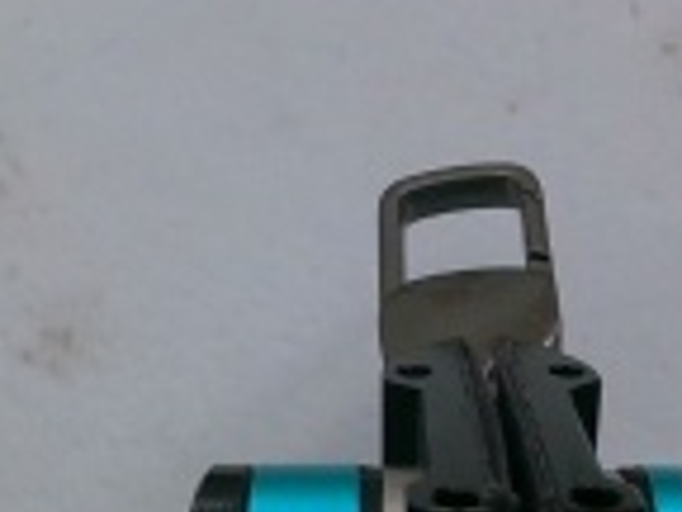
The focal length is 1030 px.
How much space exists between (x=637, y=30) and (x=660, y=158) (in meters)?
0.034

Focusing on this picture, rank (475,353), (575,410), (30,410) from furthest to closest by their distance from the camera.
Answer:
(30,410)
(475,353)
(575,410)

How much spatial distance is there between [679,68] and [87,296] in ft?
0.429

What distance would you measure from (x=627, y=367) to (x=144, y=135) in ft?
0.362

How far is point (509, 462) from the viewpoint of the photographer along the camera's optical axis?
91 millimetres

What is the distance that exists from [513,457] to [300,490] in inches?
0.77

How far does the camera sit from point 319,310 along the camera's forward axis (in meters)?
0.196

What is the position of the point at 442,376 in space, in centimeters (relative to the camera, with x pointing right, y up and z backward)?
(1.1, -1.3, -10.8)

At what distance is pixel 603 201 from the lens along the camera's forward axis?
0.204 m

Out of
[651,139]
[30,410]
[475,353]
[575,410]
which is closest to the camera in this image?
[575,410]

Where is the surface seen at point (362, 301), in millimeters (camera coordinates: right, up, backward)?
(4, -9, -196)

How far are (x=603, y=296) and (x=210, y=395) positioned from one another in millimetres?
76

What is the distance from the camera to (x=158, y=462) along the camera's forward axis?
183mm

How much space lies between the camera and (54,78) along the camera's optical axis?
233 mm

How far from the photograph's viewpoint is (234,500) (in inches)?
3.42

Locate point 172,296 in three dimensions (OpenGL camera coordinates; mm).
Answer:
(-32, -8, -201)

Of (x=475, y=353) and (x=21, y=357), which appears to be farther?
(x=21, y=357)

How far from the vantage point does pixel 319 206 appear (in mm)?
209

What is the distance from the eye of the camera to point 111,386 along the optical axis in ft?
0.629

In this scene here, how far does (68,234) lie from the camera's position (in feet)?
0.692

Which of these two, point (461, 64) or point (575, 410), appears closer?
point (575, 410)
